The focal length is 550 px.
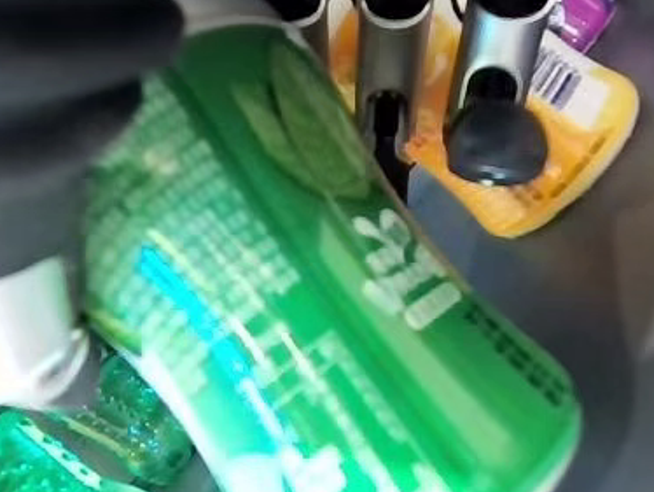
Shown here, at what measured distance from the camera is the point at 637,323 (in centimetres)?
9.8

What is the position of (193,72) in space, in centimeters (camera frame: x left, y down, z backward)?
(1.8, -2.4, -7.6)

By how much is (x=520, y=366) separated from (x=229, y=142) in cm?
5.0

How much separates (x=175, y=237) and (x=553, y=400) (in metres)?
0.06

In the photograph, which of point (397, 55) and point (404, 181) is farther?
point (404, 181)

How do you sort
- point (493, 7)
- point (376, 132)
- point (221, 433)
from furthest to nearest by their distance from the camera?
point (376, 132) > point (493, 7) > point (221, 433)

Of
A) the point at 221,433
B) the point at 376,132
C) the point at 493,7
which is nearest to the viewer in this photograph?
the point at 221,433

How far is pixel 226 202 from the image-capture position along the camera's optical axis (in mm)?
75

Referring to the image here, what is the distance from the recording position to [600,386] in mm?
97

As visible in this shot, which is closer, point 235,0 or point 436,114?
point 235,0

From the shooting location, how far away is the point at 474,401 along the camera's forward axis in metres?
0.07

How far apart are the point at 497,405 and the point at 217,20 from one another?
6.6cm

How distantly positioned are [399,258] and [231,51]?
3.8cm

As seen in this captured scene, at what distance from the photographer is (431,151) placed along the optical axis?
136 millimetres

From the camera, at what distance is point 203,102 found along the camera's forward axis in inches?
2.99

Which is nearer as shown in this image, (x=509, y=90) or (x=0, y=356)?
(x=0, y=356)

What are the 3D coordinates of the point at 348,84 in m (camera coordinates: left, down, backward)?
(-0.006, -0.044, -0.148)

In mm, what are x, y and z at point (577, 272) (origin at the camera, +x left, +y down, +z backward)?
(-56, 6, -121)

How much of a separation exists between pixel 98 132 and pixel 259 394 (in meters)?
0.04

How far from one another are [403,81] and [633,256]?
60 millimetres

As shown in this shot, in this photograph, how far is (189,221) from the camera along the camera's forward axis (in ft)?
0.25

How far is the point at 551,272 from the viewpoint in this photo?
0.13m

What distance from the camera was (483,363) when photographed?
7.3cm
